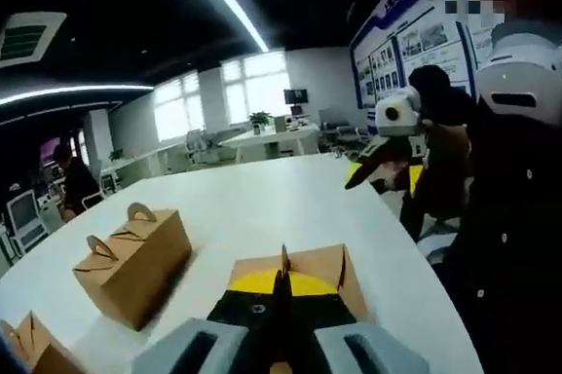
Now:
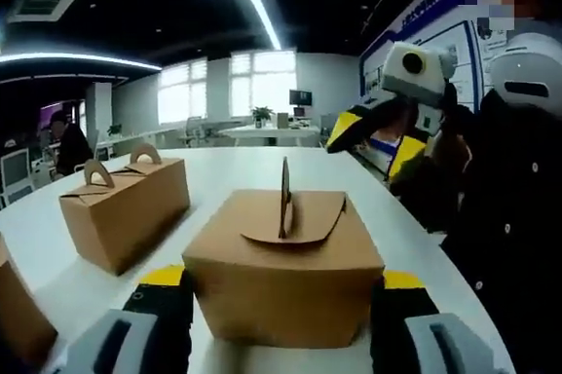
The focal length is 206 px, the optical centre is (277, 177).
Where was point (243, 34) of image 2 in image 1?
[230, 42]
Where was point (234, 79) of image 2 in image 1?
[227, 87]
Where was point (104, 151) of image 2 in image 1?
[109, 177]
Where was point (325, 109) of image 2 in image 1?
[322, 103]
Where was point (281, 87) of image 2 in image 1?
[275, 88]
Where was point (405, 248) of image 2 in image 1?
[398, 281]
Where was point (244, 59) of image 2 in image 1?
[235, 66]
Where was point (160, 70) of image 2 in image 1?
[152, 89]
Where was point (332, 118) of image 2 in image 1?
[330, 112]
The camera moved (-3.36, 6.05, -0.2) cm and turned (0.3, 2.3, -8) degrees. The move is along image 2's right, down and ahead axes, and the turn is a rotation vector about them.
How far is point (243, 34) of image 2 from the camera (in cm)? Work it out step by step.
In image 1: (230, 42)
Lens distortion: too large to triangulate
Estimated depth ≈ 340.5 cm
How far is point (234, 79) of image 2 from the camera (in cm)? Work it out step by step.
In image 1: (227, 87)
Lens distortion: too large to triangulate
Estimated depth ≈ 442.5 cm
